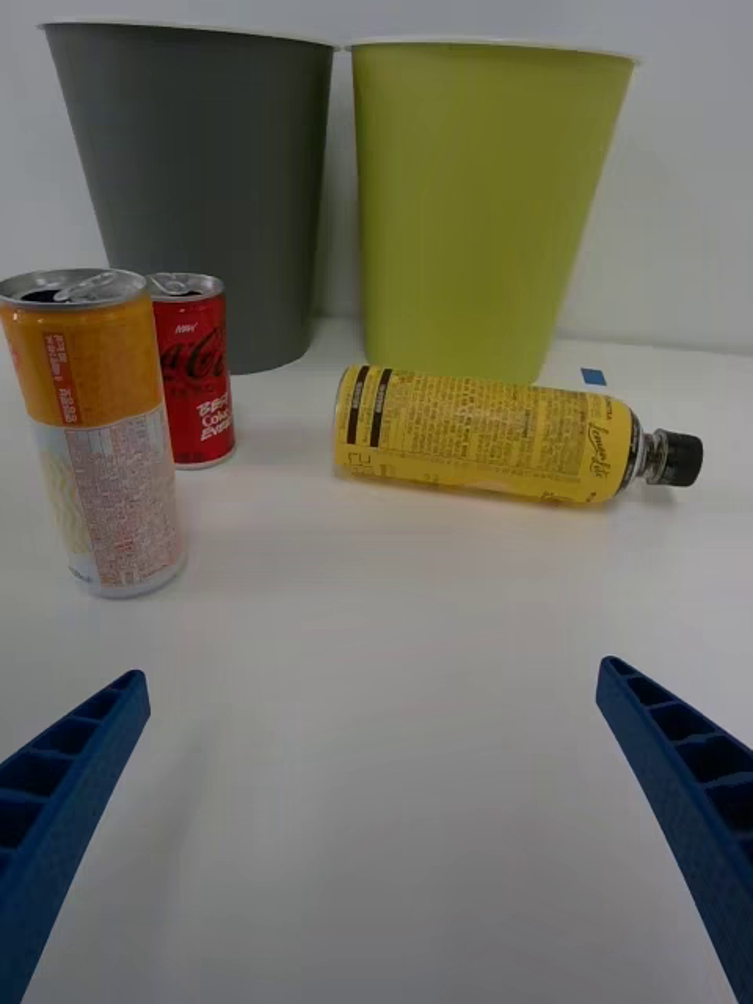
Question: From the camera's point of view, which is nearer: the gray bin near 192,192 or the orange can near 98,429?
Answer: It's the orange can.

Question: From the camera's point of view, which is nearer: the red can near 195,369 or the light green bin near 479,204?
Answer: It's the red can.

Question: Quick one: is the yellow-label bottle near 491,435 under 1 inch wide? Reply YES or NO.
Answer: NO

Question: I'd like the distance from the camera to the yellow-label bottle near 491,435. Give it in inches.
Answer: It's 13.1 inches away.

